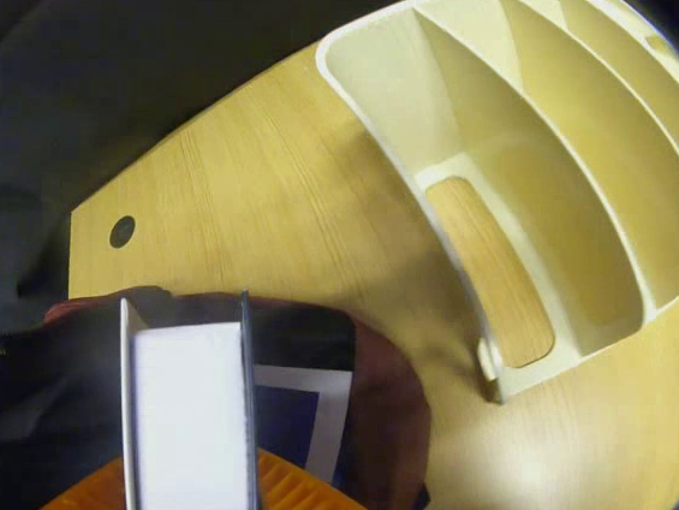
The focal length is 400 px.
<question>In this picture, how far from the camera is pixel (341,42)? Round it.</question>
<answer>0.21 metres</answer>
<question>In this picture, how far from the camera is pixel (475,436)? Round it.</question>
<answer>0.27 metres</answer>
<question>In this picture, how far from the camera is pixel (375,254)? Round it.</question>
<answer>0.35 metres</answer>
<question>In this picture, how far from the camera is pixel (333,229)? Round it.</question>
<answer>0.38 metres</answer>
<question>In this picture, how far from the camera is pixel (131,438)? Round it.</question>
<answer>0.09 metres</answer>
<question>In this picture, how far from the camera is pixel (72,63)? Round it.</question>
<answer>0.31 metres</answer>
